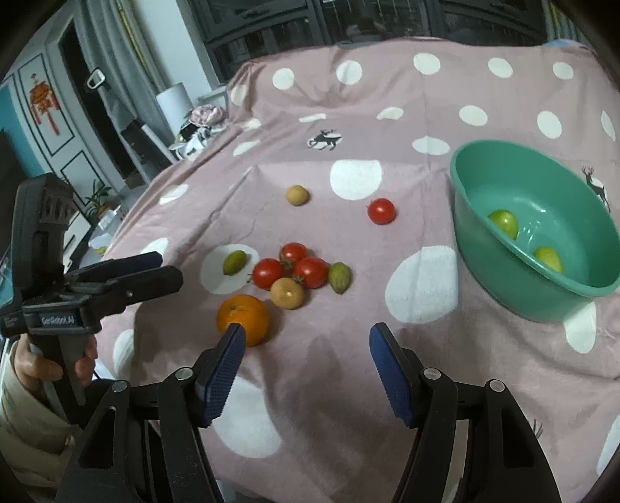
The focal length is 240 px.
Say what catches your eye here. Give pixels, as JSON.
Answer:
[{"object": "door", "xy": [57, 96]}, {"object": "green bowl", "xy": [535, 240]}, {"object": "orange", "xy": [243, 318]}]

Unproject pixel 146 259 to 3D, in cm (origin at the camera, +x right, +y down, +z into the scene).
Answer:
(-16.5, -0.5, 20.4)

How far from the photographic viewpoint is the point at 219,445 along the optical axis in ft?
0.45

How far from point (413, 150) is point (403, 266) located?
0.26 m

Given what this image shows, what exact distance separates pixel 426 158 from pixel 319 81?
394 millimetres

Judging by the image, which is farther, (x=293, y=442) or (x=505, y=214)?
(x=505, y=214)

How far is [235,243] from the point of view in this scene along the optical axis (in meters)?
0.28

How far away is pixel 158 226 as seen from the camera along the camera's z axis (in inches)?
14.49

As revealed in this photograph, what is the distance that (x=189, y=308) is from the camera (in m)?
0.22

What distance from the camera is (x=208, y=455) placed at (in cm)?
13.2

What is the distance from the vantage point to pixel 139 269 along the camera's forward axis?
0.20 m

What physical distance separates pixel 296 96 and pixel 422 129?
364mm

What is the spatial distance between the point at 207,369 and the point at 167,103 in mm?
1306

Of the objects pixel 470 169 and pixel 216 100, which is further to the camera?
pixel 216 100

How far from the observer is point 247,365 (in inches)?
5.99

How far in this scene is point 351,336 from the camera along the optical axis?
168mm

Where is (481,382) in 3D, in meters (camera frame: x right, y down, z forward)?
(0.118, 0.080, 0.116)

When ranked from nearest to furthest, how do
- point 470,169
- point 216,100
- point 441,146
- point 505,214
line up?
point 505,214 < point 470,169 < point 441,146 < point 216,100
